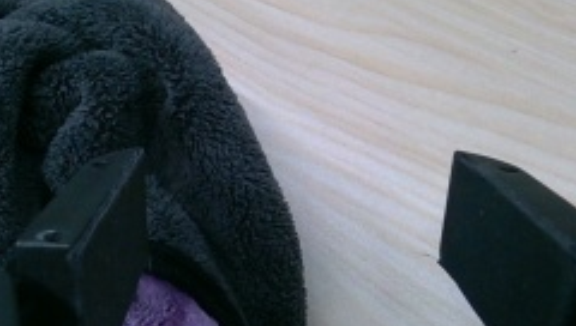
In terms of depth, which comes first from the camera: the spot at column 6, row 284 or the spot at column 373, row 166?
the spot at column 6, row 284
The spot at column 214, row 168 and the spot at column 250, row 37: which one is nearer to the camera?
the spot at column 214, row 168
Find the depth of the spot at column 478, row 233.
~0.092 m
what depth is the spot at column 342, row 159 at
~0.181 m
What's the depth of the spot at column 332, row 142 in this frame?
~0.184 m
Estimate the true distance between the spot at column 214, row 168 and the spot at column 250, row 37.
~0.113 m
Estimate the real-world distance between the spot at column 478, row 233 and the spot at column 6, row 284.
~0.074 m
